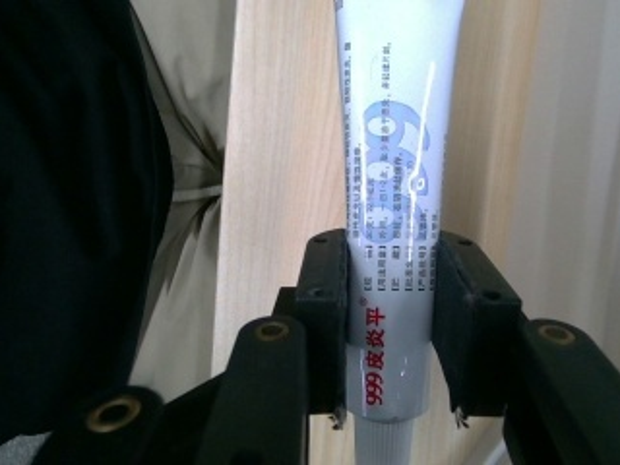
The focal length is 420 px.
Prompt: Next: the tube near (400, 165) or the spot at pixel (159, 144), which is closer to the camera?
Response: the tube near (400, 165)

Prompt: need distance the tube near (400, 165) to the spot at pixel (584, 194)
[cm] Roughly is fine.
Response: 19 cm

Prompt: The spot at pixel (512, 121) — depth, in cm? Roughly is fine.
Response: 22 cm

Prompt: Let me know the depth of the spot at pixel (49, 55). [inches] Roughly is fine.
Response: 11 in

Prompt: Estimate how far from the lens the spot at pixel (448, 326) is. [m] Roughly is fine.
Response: 0.08 m

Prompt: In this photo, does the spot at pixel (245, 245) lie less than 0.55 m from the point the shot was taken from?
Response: yes

